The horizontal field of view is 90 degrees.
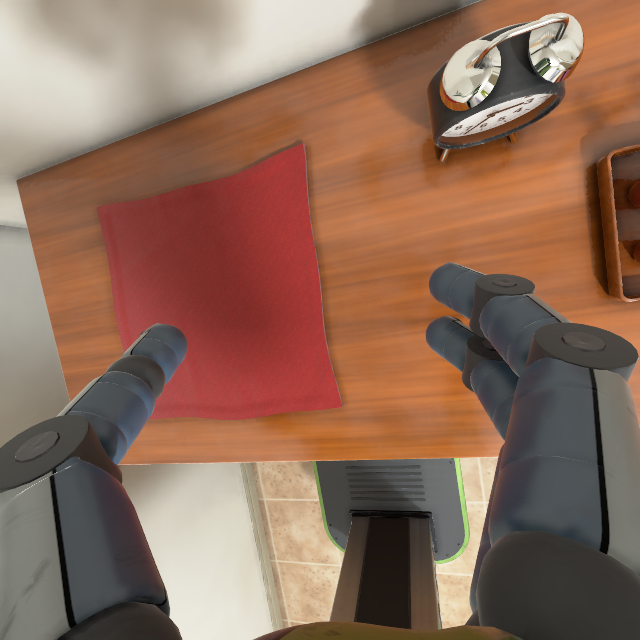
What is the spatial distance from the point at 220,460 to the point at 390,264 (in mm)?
369

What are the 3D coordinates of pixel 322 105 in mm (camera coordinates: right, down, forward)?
(3, -249, 366)

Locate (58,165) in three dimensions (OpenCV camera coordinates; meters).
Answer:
(-0.394, -0.233, 0.475)

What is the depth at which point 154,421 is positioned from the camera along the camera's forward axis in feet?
1.603

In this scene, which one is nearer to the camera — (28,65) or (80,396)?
(80,396)

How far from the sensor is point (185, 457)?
1.580ft

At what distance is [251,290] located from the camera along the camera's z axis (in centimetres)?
41.4

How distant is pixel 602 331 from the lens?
6.9 cm

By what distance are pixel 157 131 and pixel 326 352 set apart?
374mm

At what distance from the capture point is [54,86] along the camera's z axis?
1.092 ft

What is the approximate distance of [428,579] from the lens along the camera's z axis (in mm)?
789

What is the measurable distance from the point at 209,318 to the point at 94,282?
0.208 meters

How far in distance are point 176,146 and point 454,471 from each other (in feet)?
3.515

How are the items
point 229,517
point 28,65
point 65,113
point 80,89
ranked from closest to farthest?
point 28,65, point 80,89, point 65,113, point 229,517

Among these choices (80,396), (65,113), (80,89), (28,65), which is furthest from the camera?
(65,113)

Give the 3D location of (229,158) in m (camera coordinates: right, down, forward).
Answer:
(-0.116, -0.207, 0.404)

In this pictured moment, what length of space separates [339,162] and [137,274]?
0.324 meters

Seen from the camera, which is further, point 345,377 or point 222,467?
point 222,467

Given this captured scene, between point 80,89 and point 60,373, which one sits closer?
point 80,89

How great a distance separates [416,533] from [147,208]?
3.520ft

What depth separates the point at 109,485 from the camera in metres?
0.065

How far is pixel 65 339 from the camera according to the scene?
515 mm

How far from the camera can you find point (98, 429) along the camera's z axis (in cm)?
7.9
